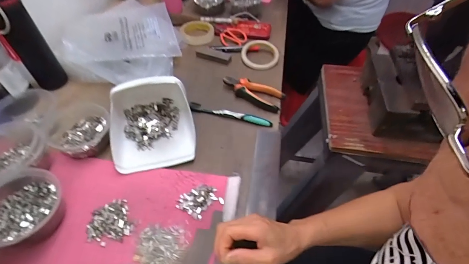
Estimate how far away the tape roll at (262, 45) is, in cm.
70.6
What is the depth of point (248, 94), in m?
0.599
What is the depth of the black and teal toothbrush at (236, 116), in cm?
57.0
